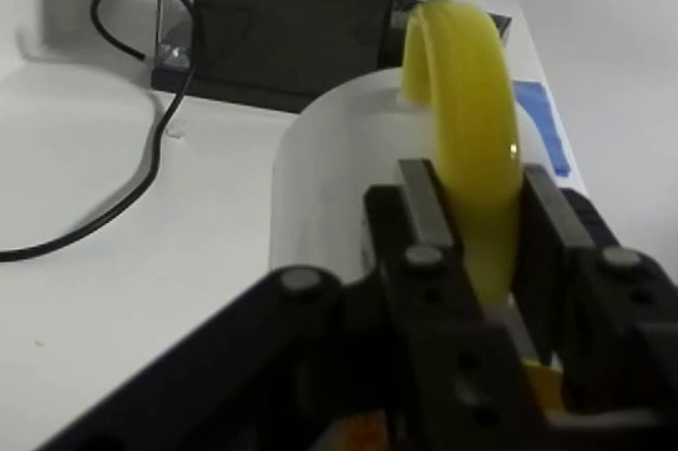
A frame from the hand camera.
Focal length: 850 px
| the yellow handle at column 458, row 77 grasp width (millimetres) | 16 |
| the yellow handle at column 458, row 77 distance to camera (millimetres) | 162 |
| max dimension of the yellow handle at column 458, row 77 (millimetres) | 62 |
